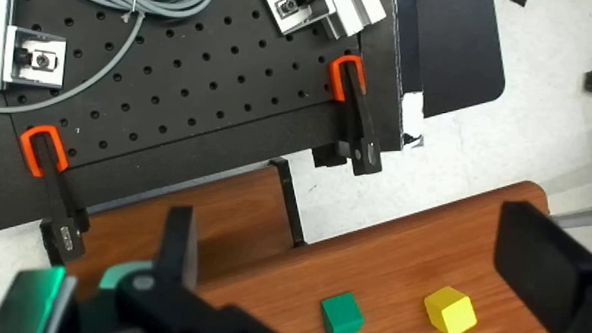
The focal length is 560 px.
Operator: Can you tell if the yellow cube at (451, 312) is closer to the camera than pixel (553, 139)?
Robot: Yep
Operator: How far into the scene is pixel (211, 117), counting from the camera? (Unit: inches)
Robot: 18.0 inches
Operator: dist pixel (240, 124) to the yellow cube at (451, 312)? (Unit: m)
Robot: 0.248 metres
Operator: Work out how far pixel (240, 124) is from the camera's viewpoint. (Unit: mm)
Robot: 467 millimetres
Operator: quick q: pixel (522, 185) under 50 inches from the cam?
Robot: Yep
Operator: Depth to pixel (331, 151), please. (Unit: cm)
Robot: 51.3 centimetres
